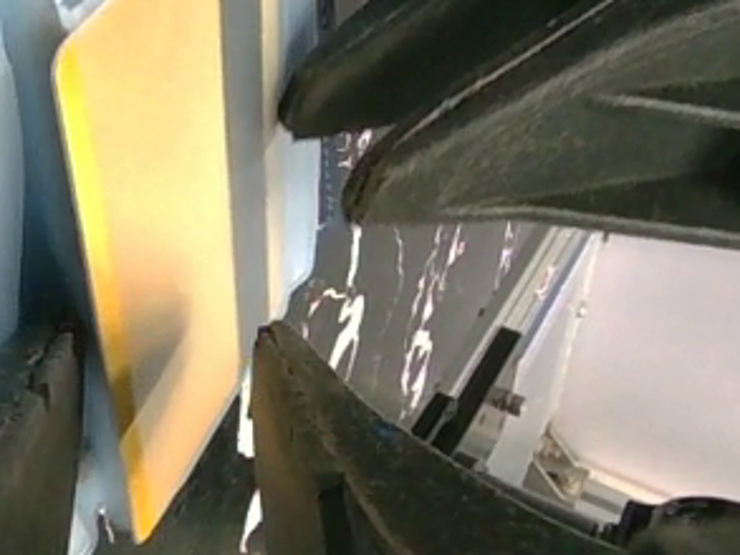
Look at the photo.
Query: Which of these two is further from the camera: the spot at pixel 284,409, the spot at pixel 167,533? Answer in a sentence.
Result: The spot at pixel 167,533 sits farther back.
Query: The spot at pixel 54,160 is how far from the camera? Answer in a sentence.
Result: That's 11.8 centimeters.
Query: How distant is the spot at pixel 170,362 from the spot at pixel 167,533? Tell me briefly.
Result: Estimated: 7.1 centimeters.
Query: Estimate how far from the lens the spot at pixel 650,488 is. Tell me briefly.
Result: 79.4 centimeters or so.
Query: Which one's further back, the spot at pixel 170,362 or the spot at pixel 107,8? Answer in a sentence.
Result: The spot at pixel 170,362, it's more distant.
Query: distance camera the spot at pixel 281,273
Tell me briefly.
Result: About 18.8 centimeters from the camera.
